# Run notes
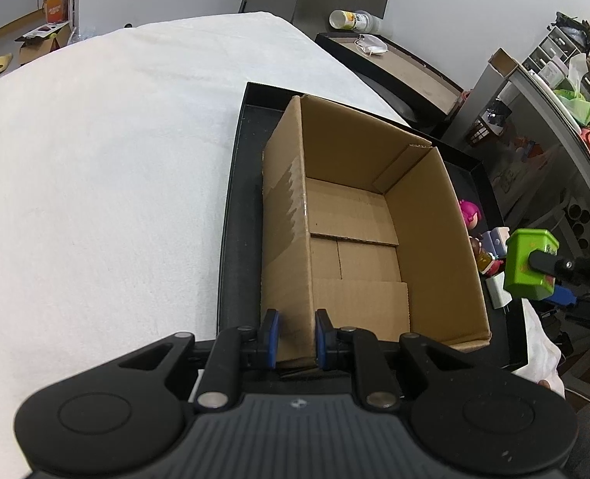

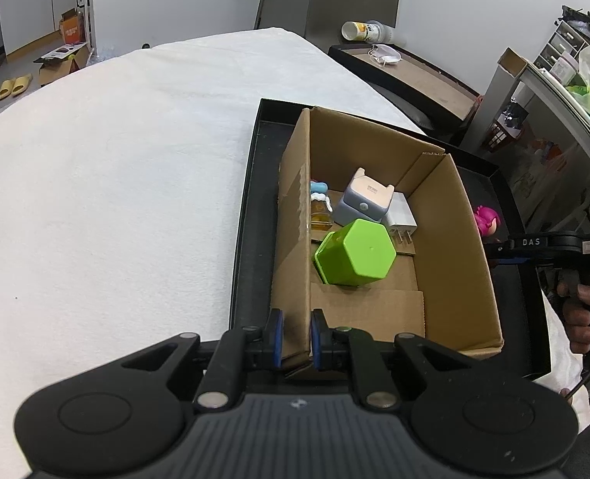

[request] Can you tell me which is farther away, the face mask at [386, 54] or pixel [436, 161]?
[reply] the face mask at [386, 54]
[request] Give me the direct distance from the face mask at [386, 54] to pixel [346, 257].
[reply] 30.1 inches
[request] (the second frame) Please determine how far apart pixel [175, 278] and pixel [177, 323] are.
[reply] 1.6 inches
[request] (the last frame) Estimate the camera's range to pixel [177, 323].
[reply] 8.5 inches
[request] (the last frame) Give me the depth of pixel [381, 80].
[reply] 21.8 inches
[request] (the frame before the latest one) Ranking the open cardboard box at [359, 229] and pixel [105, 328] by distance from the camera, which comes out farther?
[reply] the open cardboard box at [359, 229]
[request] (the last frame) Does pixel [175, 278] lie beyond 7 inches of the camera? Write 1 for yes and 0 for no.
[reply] 1
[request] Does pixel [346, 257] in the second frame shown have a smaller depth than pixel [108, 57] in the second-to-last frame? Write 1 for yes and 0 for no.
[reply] 1
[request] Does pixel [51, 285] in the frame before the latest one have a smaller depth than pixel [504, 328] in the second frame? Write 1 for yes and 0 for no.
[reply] 1
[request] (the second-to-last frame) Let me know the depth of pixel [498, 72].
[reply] 12.7 inches
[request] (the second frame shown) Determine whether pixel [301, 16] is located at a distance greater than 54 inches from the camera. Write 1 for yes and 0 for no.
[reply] 0
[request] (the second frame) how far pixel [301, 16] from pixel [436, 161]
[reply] 28.1 inches
